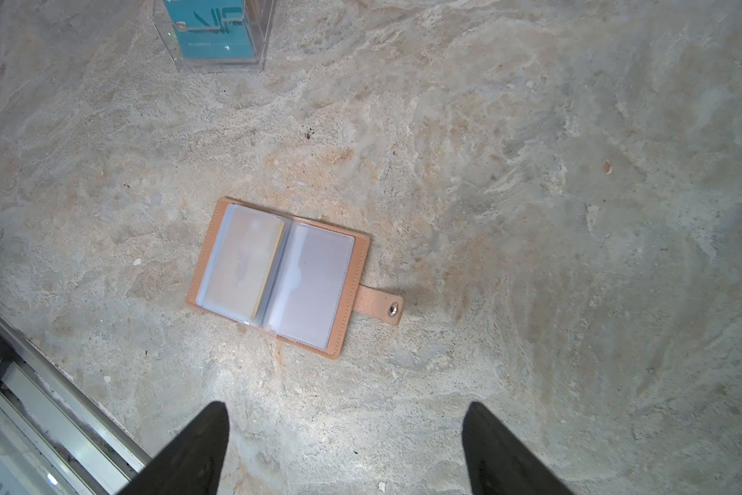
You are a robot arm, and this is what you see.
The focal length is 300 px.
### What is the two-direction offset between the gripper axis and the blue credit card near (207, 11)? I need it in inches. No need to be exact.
Aligning the claw with the blue credit card near (207, 11) in gripper coordinates takes 5 in left and 6 in up.

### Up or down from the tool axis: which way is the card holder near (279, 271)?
For pointing at the card holder near (279, 271), the required vertical shift in the end effector's frame is down.

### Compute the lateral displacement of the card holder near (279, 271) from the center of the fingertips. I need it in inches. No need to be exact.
For the card holder near (279, 271): 2 in left.

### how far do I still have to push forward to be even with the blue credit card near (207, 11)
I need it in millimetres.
Around 312 mm to go.

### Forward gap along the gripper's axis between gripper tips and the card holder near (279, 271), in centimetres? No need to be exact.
Roughly 18 cm.

